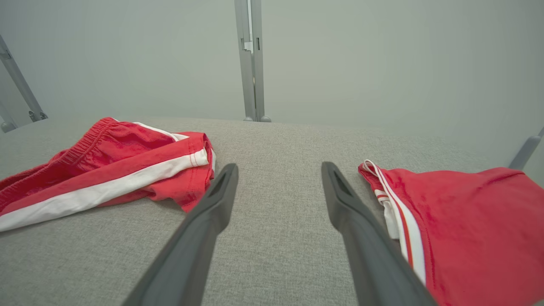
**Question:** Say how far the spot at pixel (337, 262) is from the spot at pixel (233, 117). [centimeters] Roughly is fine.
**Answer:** 68 centimeters

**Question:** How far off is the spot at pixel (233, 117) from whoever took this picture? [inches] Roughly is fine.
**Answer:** 31 inches

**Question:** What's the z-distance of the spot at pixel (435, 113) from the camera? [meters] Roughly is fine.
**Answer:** 0.68 meters

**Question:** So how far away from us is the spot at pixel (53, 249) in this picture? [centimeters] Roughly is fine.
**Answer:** 20 centimeters

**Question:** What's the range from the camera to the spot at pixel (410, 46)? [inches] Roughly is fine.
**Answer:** 23 inches

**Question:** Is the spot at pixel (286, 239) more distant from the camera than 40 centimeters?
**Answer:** no

